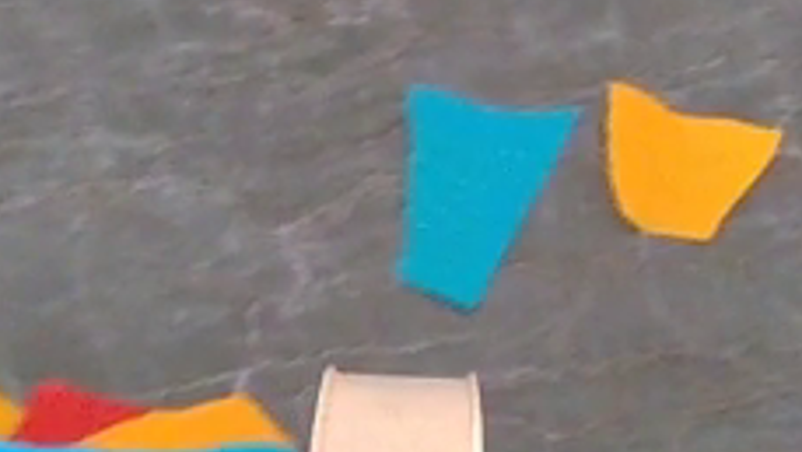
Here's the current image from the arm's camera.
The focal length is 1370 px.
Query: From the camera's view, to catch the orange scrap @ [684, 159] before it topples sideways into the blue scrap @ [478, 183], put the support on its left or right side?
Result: Left.
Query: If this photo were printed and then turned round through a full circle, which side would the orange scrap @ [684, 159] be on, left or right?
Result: Right.
